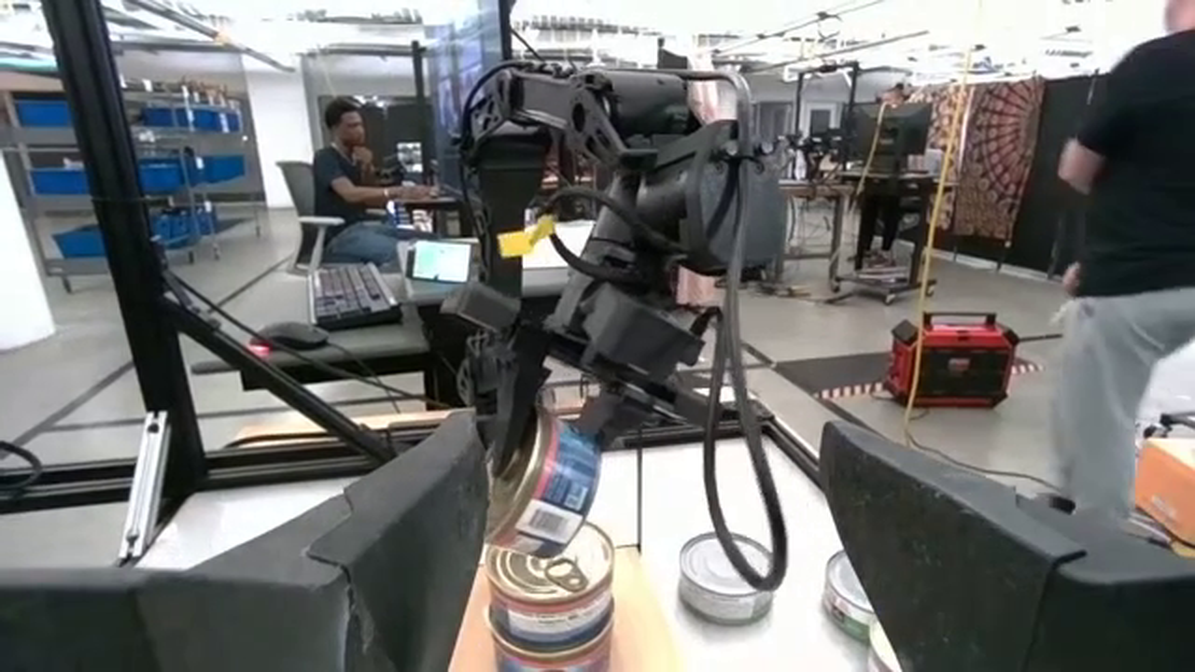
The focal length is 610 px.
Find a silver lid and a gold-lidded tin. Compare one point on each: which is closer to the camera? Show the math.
Silver lid: pixel (835, 579), depth ≈ 51.9 cm
Gold-lidded tin: pixel (549, 594), depth ≈ 36.5 cm
Depths: 36.5 < 51.9
Closer: gold-lidded tin
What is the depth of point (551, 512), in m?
0.35
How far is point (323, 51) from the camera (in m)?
4.41
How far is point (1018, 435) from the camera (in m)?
2.60
